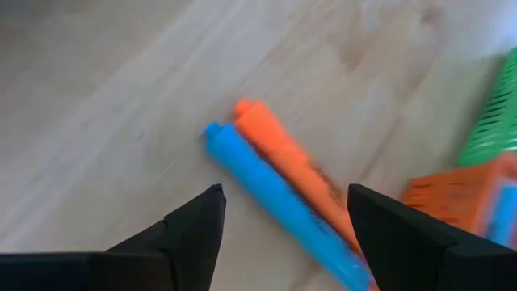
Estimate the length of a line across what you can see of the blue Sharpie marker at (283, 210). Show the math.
Real size ≈ 1.6 cm
Edges: (276, 218), (298, 196)
Apparent size = √((298 − 276)² + (218 − 196)²) = 31 px
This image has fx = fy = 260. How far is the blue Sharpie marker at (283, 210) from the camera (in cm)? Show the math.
Depth = focal length × real size ÷ apparent size = 260 × 1.6 ÷ 31 = 13.4 cm
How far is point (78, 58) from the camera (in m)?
0.118
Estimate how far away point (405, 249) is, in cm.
7.1
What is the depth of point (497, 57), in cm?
22.2
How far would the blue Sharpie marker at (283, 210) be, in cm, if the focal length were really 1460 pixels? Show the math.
Depth = focal length × real size ÷ apparent size = 1460 × 1.6 ÷ 31 = 75.4 cm
